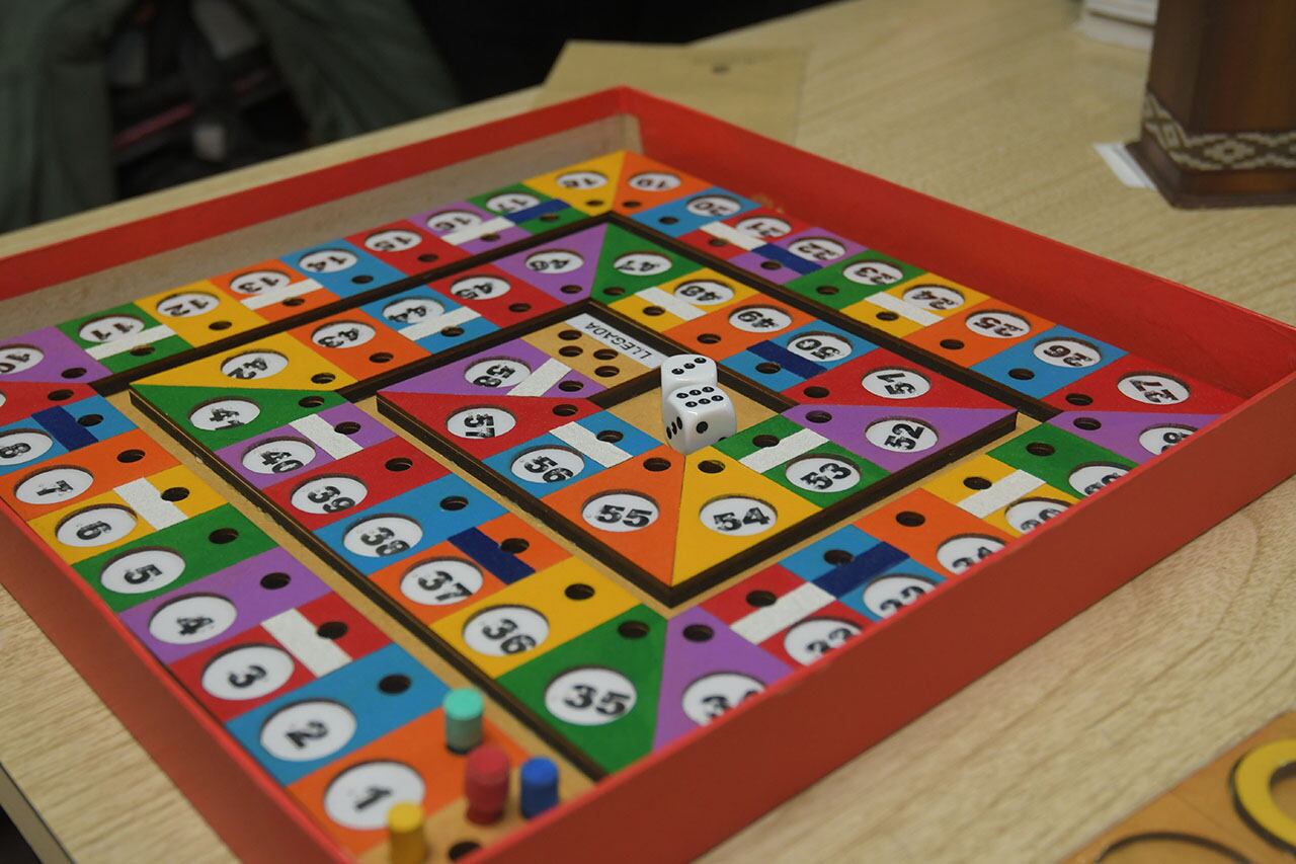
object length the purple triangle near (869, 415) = 2.7 inches.
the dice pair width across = 0.8 inches.
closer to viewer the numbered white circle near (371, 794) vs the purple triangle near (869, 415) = The numbered white circle.
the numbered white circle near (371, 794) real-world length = 1.0 inches.
